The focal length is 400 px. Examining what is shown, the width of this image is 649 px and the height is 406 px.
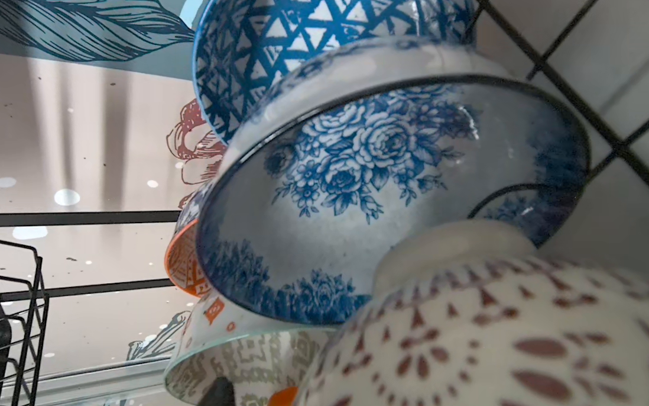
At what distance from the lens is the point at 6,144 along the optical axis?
1.134 ft

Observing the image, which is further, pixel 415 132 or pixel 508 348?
pixel 415 132

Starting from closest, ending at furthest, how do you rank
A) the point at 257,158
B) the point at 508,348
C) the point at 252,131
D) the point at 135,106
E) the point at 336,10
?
1. the point at 508,348
2. the point at 252,131
3. the point at 257,158
4. the point at 336,10
5. the point at 135,106

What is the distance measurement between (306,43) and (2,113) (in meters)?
0.29

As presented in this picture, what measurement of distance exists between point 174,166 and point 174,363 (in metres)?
0.27

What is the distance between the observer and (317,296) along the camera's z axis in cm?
16.9

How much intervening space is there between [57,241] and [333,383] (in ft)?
1.57

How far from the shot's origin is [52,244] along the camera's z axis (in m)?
0.45

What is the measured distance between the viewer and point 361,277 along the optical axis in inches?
6.90

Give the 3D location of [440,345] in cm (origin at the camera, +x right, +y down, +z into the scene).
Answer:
(1.9, 2.1, 6.7)

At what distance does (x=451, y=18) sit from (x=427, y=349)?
0.14m

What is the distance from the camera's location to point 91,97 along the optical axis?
33.6 centimetres

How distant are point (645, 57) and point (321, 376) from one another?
0.427 feet

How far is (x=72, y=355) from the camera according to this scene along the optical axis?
629 mm

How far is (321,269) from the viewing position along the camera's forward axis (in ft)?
0.56

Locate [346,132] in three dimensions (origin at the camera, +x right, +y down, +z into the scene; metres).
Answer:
(0.009, -0.026, 0.155)

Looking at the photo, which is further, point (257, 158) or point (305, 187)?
point (305, 187)

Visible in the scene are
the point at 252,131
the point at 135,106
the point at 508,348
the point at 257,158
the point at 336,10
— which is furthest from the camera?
the point at 135,106

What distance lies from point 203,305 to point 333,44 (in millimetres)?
139

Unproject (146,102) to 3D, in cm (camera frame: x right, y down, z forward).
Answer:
(-16.0, -8.6, 35.2)

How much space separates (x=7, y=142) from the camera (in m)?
0.35

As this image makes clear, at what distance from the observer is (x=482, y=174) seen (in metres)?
0.15
